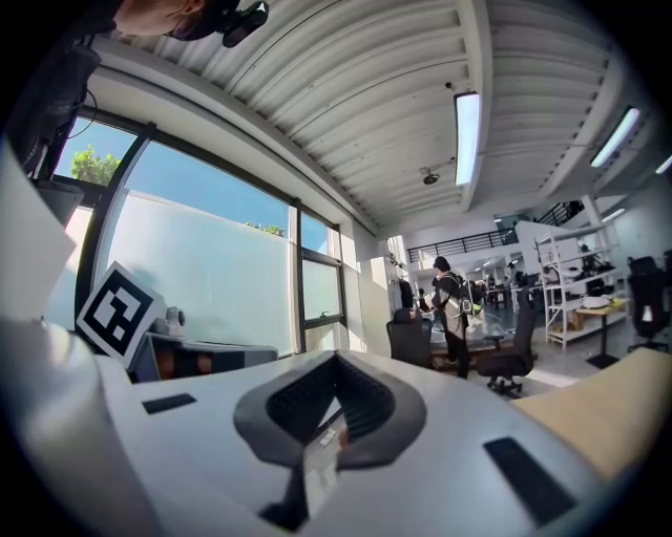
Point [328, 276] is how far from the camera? 2.17 m.
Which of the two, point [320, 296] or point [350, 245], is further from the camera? Point [350, 245].
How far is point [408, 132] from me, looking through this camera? 1.21 m.
